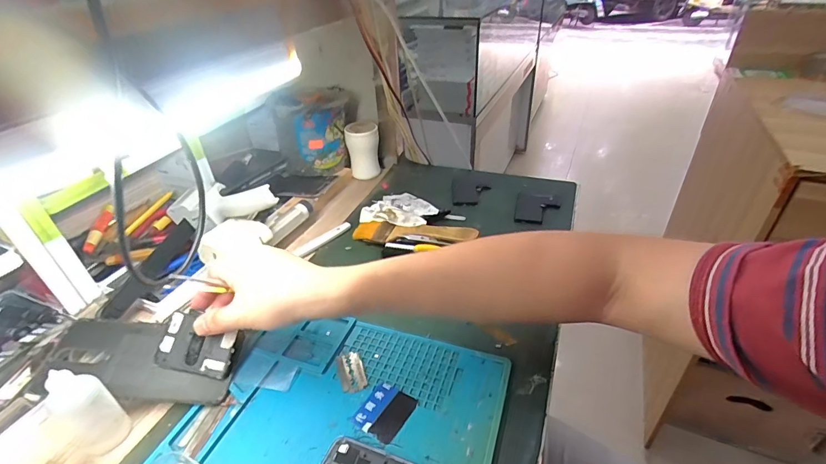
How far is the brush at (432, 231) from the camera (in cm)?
52.3
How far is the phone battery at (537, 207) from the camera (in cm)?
57.5
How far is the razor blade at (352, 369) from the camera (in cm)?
37.1
